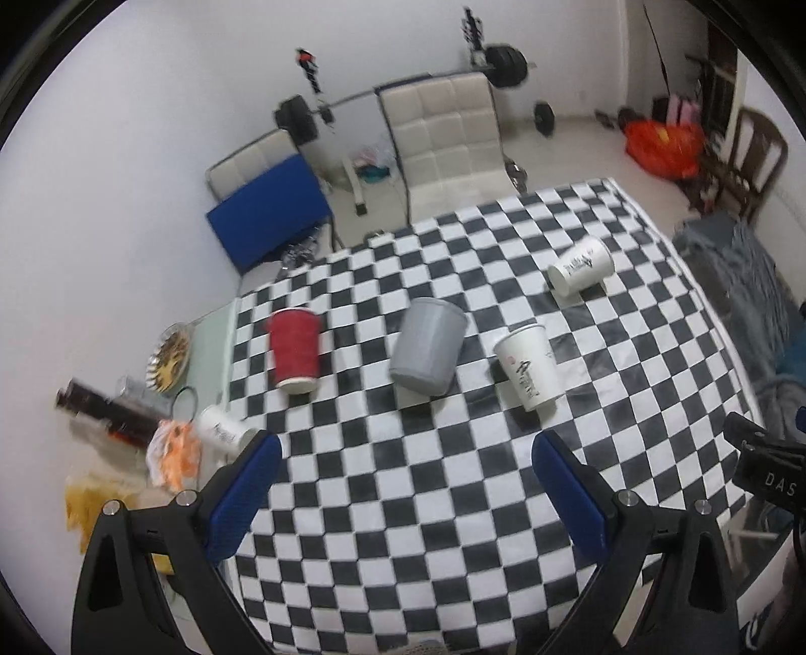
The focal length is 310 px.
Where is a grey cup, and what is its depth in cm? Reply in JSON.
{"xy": [426, 351], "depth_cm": 35.7}
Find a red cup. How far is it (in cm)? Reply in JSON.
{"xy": [294, 348], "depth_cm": 42.4}
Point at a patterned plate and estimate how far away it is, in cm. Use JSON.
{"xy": [169, 360], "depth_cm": 57.9}
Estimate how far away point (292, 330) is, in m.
0.429
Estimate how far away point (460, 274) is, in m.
0.488
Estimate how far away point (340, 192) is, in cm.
198.9
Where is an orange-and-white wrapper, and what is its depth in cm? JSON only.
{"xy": [173, 453], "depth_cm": 41.0}
